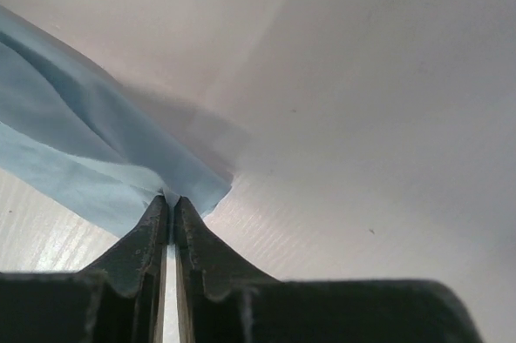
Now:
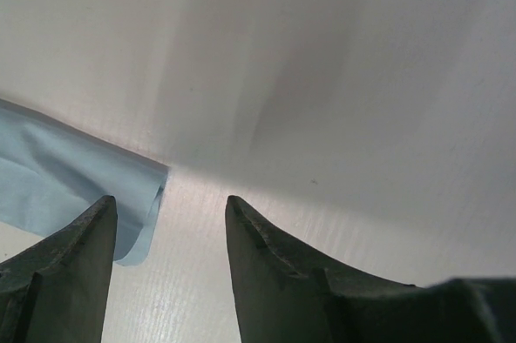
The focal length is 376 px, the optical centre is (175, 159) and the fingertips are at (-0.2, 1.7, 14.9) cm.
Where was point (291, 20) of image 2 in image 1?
[424, 80]
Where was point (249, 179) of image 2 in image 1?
[307, 214]
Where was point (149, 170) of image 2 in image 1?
[210, 173]
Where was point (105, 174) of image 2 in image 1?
[166, 165]
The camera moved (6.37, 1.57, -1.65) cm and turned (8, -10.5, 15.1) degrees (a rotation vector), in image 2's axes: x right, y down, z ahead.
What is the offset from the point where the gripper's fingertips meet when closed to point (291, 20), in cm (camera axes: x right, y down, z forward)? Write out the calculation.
In image 1: (424, 80)
Lens distortion: small
With the camera's turn undone = (424, 80) rotated by (-8, 10.5, -15.1) degrees = (498, 47)
Parallax in x = 498 - 291 = 207 px
Pixels from centre = 498 - 175 = 323 px
Depth = (focal length * move right - pixels from centre * move ahead) / parallax = (376 * 6.37 - 323 * (-1.65)) / 207 = (2395.12 - (-532.95)) / 207 = 2928.07 / 207 = 14.1 cm
Right of the camera = (x - centre x) * depth / focal length = (291 - 175) * 14.1 / 376 = 4.3 cm
Down from the camera = (y - centre y) * depth / focal length = (20 - 159) * 14.1 / 376 = -5.2 cm
From the fingertips = (right, down, depth) - fingertips = (4.3, -5.2, 14.1) - (-0.2, 1.7, 14.9) = (4.5, -6.9, -0.8) cm
Between the fingers? no
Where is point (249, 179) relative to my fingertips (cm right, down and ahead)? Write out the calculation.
In image 1: (307, 214)
Lens distortion: small
With the camera's turn undone = (307, 214) rotated by (-8, 10.5, -15.1) degrees = (414, 225)
Parallax in x = 414 - 249 = 165 px
Pixels from centre = 414 - 175 = 239 px
Depth = (focal length * move right - pixels from centre * move ahead) / parallax = (376 * 6.37 - 239 * (-1.65)) / 165 = (2395.12 - (-394.35)) / 165 = 2789.47 / 165 = 16.9 cm
Right of the camera = (x - centre x) * depth / focal length = (249 - 175) * 16.9 / 376 = 3.3 cm
Down from the camera = (y - centre y) * depth / focal length = (179 - 159) * 16.9 / 376 = 0.9 cm
From the fingertips = (right, down, depth) - fingertips = (3.3, 0.9, 16.9) - (-0.2, 1.7, 14.9) = (3.5, -0.8, 2.0) cm
Between the fingers? no
